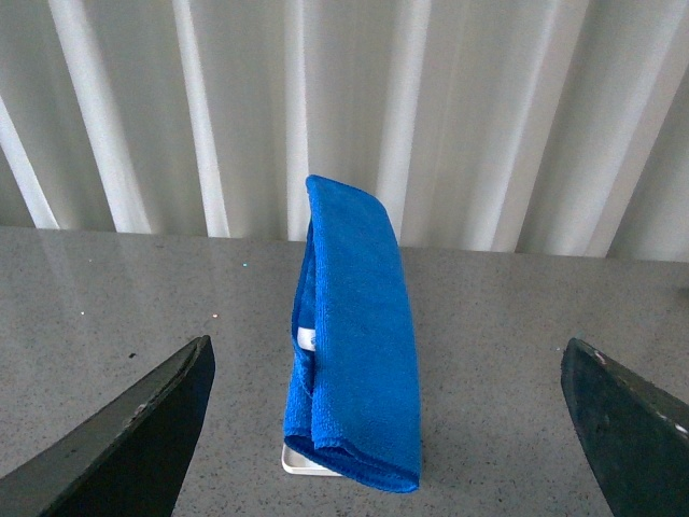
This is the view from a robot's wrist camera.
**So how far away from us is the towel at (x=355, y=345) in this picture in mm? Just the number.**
313

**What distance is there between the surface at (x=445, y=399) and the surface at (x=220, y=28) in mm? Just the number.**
525

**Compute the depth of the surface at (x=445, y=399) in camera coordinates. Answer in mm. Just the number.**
437

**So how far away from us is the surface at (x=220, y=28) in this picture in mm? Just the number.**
548

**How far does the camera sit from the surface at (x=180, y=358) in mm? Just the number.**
87

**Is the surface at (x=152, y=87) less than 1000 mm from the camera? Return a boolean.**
True

